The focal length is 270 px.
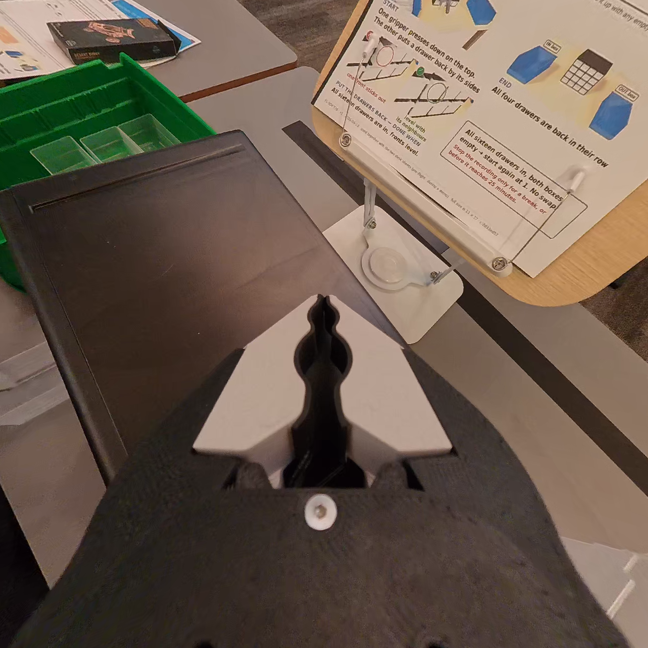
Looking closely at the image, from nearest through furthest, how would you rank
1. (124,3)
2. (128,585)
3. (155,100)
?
(128,585), (155,100), (124,3)

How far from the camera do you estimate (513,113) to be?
0.760 feet

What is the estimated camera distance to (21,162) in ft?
1.249

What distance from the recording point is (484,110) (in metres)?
0.239

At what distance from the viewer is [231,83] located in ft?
1.822

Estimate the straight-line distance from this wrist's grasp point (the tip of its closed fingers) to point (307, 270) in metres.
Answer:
0.024

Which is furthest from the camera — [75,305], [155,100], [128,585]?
[155,100]

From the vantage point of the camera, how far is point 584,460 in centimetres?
36.8

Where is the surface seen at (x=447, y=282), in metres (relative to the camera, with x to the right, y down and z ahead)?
(0.199, -0.066, 0.440)

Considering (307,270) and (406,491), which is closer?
(406,491)

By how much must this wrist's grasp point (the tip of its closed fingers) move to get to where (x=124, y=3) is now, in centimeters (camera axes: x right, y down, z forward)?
(-43.3, -67.9, 43.6)

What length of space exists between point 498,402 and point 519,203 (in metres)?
0.269

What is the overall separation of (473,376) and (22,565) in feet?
1.784

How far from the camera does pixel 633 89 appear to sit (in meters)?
0.202

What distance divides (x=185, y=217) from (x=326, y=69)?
25.1cm

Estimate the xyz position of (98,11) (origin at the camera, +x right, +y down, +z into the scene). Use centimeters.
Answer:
(-47.0, -65.1, 56.6)

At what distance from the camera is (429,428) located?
0.069 meters

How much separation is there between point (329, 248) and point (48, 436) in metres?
0.370

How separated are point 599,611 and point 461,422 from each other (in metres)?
0.035

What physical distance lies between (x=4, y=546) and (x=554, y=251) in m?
0.584

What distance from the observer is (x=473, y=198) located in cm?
25.3

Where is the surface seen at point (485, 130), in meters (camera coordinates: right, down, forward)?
(0.143, -0.172, 0.241)

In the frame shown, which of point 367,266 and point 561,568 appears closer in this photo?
point 561,568

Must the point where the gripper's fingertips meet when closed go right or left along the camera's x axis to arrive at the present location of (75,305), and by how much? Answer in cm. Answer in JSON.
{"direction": "left", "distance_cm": 12.6}

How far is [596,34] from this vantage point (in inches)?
8.02

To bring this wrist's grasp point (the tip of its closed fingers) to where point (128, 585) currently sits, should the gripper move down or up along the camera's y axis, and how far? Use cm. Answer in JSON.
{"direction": "down", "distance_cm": 5.4}

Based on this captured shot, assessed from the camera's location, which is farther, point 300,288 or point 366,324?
point 300,288
